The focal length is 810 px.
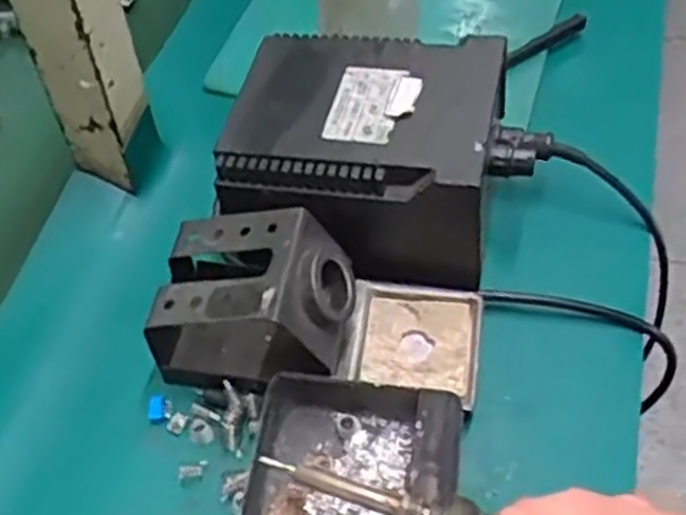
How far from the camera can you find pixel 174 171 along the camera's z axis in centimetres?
51.3

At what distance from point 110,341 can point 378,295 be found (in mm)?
154

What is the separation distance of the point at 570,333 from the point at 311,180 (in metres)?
0.160

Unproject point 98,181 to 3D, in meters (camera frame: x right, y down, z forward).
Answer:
(-0.152, -0.047, 0.503)

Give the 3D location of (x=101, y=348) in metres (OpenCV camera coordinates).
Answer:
(-0.136, 0.051, 0.454)

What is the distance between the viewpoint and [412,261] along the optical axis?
1.432ft

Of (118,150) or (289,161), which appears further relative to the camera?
(118,150)

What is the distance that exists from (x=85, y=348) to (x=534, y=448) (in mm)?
250

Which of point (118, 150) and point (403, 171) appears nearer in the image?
point (403, 171)

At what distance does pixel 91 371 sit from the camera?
0.448m

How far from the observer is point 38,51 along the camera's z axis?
426mm

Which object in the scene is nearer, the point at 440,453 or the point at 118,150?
the point at 440,453

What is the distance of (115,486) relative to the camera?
1.298 ft

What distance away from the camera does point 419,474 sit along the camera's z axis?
35.6 cm

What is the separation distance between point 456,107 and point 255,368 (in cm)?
17.3

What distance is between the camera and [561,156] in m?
0.472

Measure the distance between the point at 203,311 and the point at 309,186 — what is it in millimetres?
84

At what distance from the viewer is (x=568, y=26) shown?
54.3cm

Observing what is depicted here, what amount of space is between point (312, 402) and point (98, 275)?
0.532 ft

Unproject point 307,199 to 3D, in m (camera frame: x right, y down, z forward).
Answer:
(-0.018, -0.030, 0.415)

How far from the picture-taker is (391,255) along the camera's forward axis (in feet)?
1.426

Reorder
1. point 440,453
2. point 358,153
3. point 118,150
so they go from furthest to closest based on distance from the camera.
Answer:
point 118,150, point 358,153, point 440,453

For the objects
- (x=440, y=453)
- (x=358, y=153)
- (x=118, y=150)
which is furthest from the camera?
(x=118, y=150)
